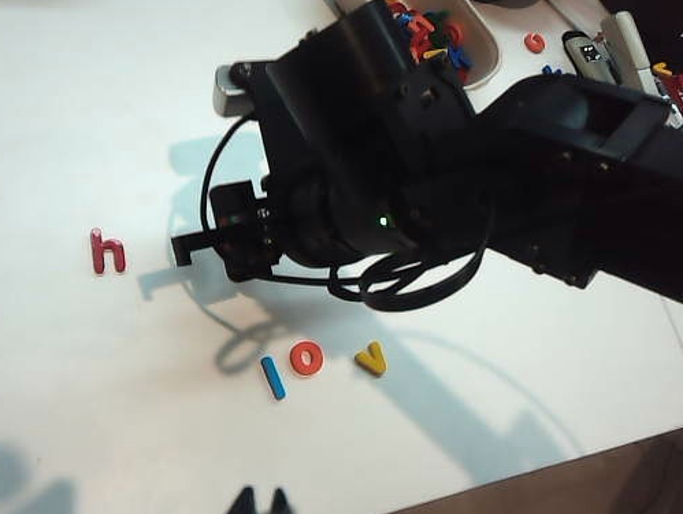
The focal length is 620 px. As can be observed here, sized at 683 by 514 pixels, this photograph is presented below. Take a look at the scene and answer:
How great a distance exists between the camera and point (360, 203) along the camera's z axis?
11.05 inches

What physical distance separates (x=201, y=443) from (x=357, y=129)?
0.817 feet

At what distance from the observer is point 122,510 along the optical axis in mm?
376

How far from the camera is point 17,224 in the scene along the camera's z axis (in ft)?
1.37

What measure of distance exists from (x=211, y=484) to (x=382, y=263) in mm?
203

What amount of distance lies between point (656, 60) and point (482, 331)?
47.6cm

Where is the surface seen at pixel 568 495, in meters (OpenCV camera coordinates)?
(0.464, 0.488, 1.290)

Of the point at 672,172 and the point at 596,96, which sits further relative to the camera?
the point at 596,96

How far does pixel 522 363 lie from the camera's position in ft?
1.75

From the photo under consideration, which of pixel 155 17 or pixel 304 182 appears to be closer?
pixel 304 182

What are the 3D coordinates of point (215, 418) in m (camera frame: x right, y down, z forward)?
(-0.085, 0.110, 0.418)

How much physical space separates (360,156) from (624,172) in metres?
0.11

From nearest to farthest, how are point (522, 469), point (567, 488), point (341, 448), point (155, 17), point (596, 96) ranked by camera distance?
point (596, 96) < point (341, 448) < point (522, 469) < point (155, 17) < point (567, 488)

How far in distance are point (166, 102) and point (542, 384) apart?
390 millimetres

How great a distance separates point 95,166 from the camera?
1.490ft

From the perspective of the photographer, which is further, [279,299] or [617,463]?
[617,463]

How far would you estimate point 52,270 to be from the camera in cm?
41.4

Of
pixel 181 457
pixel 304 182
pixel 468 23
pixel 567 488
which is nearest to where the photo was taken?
pixel 304 182

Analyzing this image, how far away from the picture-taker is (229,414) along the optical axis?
42.2cm

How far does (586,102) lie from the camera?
0.24m

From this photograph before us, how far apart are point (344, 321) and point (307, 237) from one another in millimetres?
156

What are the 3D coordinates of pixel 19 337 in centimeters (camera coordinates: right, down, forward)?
(-20.4, 5.1, 39.0)

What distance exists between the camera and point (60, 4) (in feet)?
1.62
